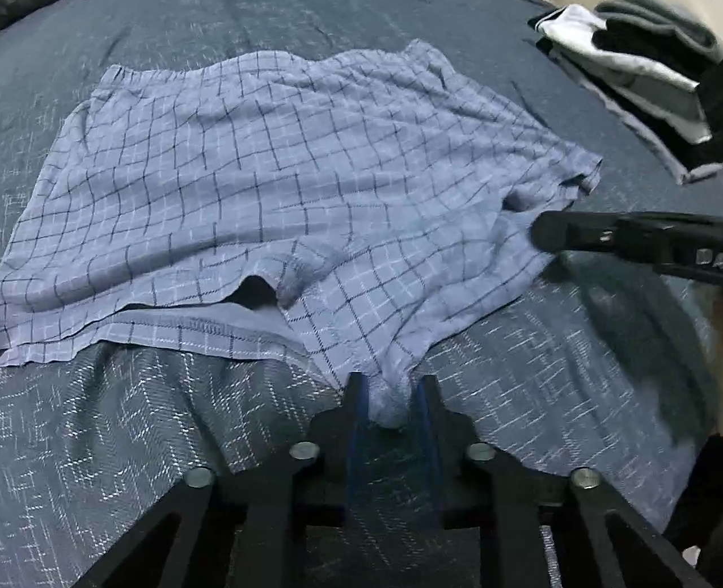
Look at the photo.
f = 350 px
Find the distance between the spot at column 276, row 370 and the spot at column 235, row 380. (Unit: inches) 0.7
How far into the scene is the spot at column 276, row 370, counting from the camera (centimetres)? 12.7
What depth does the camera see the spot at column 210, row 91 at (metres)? 0.199
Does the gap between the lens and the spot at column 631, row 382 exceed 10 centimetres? yes
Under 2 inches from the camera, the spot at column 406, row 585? no
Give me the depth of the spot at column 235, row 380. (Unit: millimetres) 126
